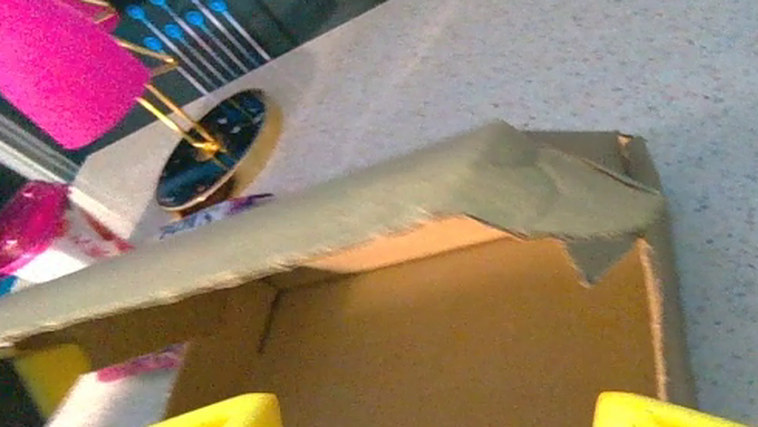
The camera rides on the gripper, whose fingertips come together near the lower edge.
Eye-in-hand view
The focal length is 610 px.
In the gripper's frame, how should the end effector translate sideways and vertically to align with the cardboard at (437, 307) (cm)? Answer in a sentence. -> Move 0.3 centimeters to the right and 13.7 centimeters down.
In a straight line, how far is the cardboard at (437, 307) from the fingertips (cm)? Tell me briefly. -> About 25.8 centimeters.
